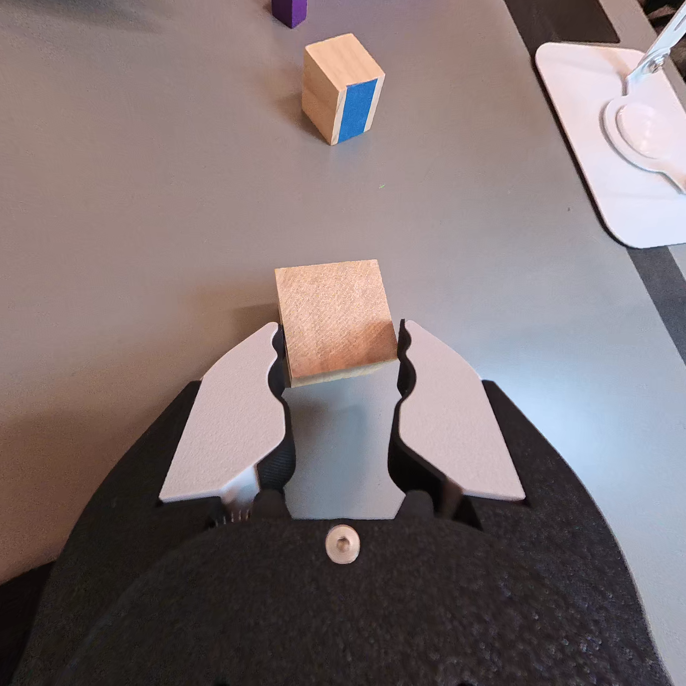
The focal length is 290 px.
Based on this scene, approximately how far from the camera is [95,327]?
0.158m

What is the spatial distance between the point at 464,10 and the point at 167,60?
0.283 m

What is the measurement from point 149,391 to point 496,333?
0.725 ft

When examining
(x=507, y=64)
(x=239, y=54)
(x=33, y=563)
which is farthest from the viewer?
(x=507, y=64)

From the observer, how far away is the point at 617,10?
0.332 meters

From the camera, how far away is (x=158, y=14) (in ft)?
0.704

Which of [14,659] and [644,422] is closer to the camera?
[14,659]

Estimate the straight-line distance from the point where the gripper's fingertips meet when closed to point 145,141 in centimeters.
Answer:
18.5

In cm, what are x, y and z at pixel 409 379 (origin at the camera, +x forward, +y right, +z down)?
(9.6, 2.2, 1.2)

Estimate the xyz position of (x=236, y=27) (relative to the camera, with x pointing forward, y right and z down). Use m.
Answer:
(0.225, -0.083, -0.247)

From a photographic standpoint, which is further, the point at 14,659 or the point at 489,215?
the point at 489,215

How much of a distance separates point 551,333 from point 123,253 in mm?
291

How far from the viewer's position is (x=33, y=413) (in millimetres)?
144

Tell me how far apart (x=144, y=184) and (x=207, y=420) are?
7.22 inches

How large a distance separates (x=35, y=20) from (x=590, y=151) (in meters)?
0.440

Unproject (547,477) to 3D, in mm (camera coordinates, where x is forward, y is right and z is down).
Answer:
(64, 46, 30)

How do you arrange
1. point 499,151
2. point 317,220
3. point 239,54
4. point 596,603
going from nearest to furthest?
1. point 596,603
2. point 317,220
3. point 239,54
4. point 499,151

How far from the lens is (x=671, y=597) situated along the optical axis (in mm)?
182

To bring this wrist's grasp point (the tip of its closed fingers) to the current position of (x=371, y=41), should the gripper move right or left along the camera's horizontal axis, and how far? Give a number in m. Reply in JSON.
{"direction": "right", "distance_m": 0.025}

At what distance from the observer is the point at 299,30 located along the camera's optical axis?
0.236 m

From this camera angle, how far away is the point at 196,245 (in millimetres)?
179

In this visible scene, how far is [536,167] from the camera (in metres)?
0.249

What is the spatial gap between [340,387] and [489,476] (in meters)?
0.116

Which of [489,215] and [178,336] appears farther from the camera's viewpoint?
[489,215]

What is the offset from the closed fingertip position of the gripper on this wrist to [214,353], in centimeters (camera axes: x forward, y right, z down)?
(2.2, -7.4, 1.4)

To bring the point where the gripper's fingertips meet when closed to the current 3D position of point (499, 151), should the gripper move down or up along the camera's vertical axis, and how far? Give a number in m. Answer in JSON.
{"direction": "up", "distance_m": 0.155}

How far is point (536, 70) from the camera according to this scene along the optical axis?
11.02 inches
